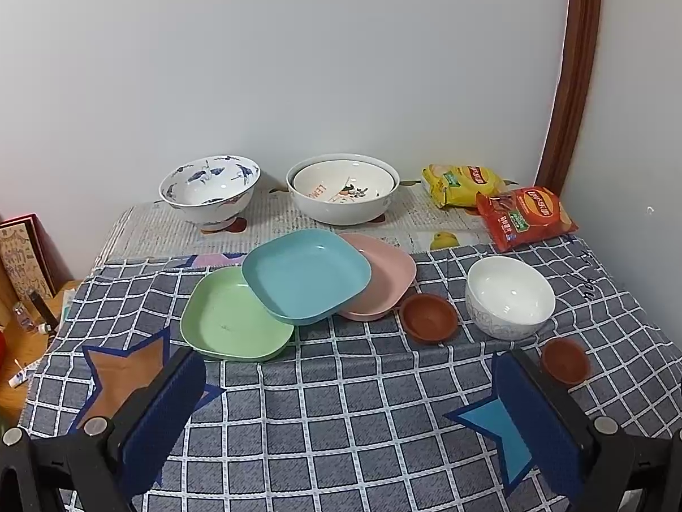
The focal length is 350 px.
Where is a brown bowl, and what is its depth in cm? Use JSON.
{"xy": [428, 317], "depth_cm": 42.6}
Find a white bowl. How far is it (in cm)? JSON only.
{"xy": [509, 299], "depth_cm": 43.6}
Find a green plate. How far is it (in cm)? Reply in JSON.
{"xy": [227, 322], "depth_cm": 41.4}
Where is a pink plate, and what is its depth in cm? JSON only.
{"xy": [393, 269], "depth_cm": 49.2}
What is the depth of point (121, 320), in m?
0.379
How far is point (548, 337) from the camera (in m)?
0.403
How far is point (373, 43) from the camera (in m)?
0.556
